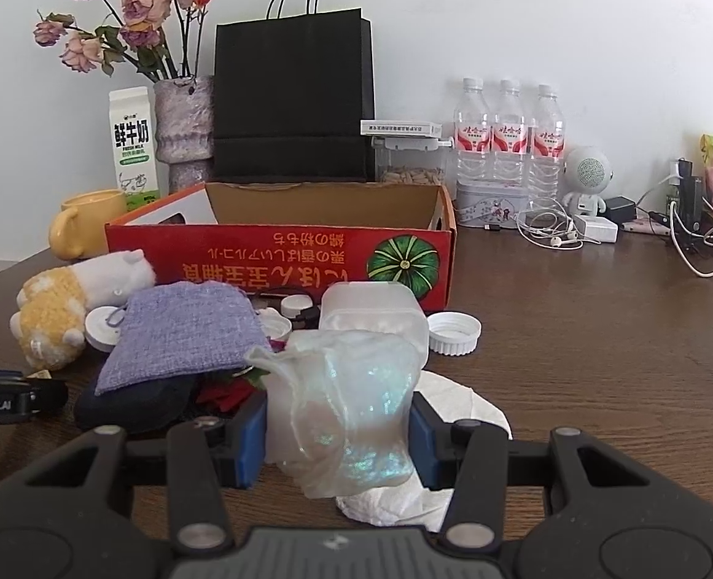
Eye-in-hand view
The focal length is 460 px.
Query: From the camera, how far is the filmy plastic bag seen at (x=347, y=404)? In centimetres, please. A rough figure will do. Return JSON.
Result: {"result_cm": 13}
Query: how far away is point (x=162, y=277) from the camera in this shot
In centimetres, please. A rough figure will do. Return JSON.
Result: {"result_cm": 40}
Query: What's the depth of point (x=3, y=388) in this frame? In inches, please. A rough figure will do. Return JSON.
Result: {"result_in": 6}
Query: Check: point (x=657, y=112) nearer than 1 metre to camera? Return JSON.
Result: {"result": true}
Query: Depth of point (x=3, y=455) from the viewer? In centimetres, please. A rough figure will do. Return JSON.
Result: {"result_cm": 19}
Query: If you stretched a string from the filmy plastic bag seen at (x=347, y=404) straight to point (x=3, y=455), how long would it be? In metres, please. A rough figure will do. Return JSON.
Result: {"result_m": 0.22}
